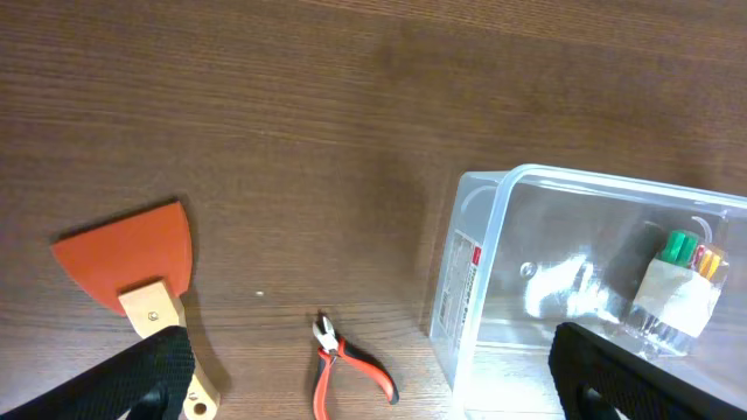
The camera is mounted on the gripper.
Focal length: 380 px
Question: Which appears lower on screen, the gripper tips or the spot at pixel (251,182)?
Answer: the gripper tips

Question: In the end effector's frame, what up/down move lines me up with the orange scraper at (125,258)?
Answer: 8.8 centimeters down

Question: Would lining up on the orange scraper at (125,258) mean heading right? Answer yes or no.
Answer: no

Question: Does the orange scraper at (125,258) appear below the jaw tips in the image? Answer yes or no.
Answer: no

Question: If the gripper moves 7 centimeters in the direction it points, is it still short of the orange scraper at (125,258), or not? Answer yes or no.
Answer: yes

